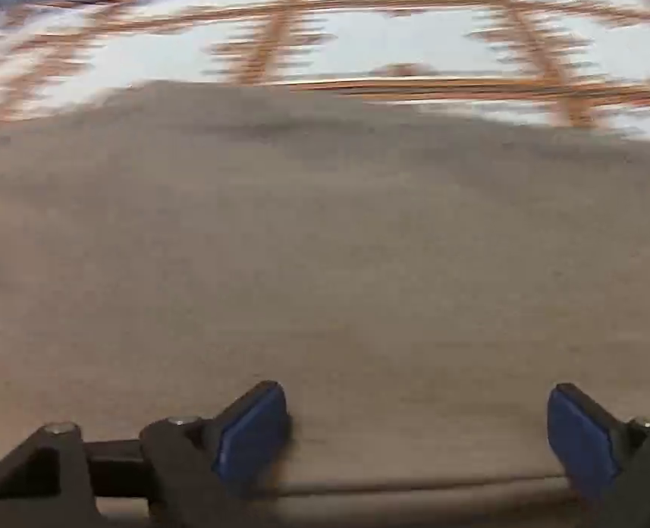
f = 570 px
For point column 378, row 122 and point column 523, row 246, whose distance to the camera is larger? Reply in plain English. Point column 378, row 122 is further away.
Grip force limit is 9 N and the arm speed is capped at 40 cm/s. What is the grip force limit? The grip force limit is 9 N.
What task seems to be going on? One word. Folding
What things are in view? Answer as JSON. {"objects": ["grey-brown fabric", "white and orange-brown patterned fabric", "gripper fingers with blue pads"]}
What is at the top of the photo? It is a white fabric with an orange-brown line pattern.
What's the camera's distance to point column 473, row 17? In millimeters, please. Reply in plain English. About 414 millimeters from the camera.
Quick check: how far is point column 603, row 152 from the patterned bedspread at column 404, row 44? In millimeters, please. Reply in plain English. Approximately 180 millimeters.
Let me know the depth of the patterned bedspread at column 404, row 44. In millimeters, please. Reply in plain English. 371 millimeters, roughly.
